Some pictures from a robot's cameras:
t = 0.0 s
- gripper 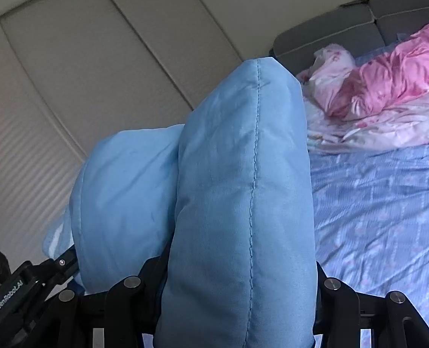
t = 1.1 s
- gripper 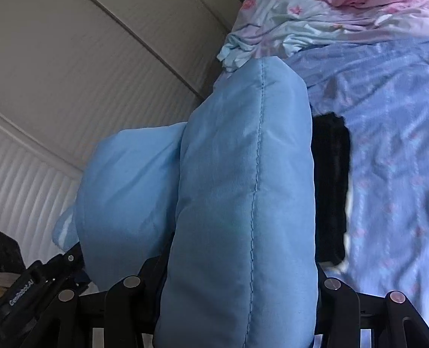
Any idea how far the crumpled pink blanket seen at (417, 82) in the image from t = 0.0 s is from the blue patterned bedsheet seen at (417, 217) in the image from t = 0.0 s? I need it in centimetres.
48.8 cm
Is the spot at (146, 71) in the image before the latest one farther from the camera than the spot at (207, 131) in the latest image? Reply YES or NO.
YES
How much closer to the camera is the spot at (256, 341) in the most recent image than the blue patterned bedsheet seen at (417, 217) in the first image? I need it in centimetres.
30.8 cm
